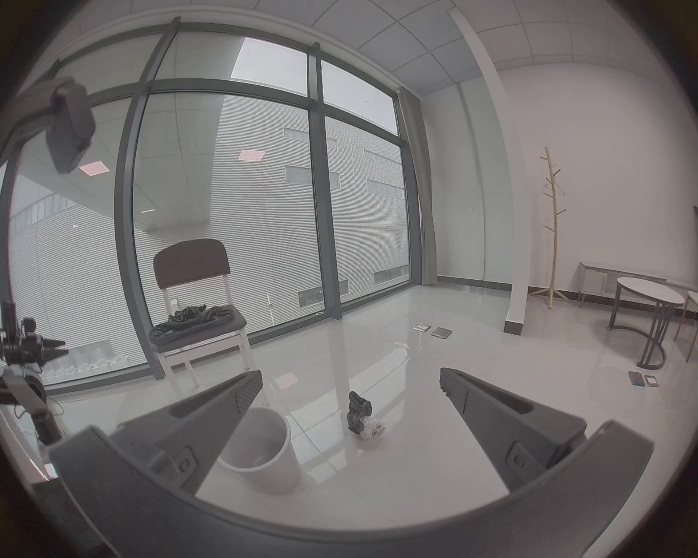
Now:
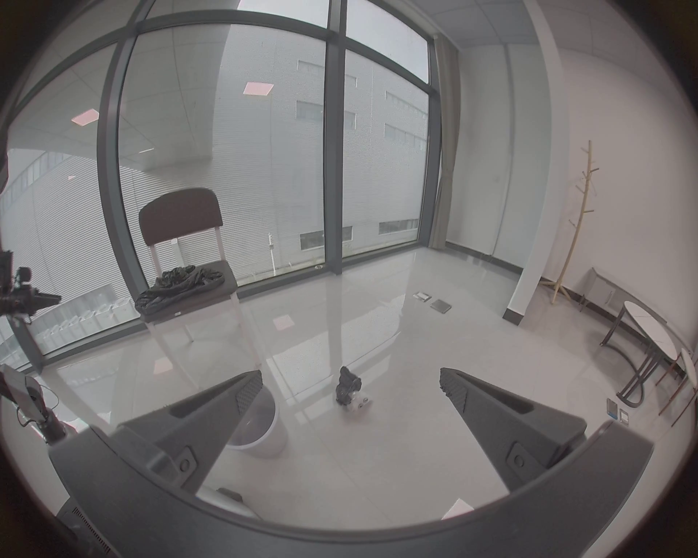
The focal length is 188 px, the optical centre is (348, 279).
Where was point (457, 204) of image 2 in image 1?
[442, 240]
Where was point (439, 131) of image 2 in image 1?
[413, 178]
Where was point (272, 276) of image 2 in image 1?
[275, 326]
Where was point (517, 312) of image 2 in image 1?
[515, 322]
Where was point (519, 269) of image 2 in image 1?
[510, 286]
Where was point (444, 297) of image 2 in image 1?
[443, 324]
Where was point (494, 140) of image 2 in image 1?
[463, 175]
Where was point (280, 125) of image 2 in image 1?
[276, 187]
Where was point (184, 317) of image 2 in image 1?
[195, 351]
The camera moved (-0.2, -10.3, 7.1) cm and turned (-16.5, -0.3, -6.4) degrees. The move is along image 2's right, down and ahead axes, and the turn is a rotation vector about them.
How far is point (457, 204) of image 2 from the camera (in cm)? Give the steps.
In image 1: (442, 240)
Lens distortion: too large to triangulate
Depth by eye ≈ 221.7 cm
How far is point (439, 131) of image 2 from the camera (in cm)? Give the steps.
In image 1: (413, 178)
Lens distortion: too large to triangulate
Depth by eye ≈ 179.1 cm
